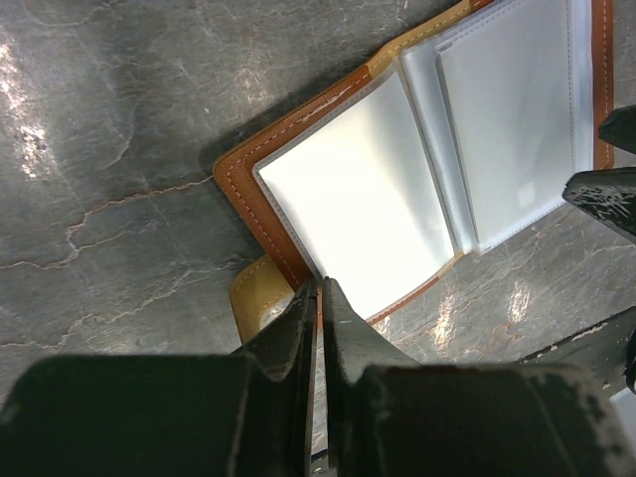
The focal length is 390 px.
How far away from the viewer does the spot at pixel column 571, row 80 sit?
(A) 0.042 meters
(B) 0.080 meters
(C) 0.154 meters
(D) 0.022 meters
C
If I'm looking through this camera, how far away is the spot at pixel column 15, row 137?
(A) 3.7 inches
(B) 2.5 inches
A
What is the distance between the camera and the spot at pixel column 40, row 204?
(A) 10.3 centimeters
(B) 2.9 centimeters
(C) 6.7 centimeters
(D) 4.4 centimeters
A
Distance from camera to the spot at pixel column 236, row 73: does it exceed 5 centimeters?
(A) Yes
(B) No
A
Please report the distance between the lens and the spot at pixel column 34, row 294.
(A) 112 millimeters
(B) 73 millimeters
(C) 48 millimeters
A
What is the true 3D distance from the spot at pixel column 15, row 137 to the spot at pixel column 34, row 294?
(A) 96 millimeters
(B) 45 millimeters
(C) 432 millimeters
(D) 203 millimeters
B
